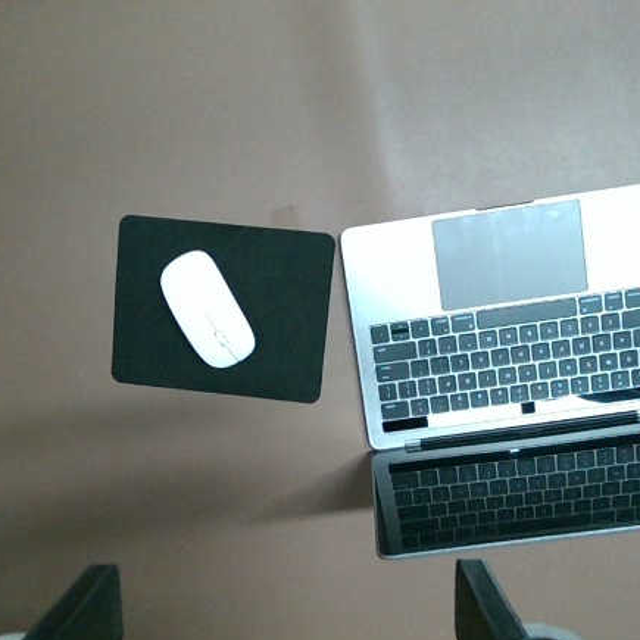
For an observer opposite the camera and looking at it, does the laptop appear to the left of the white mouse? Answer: yes
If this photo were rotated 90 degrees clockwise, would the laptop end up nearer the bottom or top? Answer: bottom
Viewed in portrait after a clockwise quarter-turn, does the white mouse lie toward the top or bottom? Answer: top
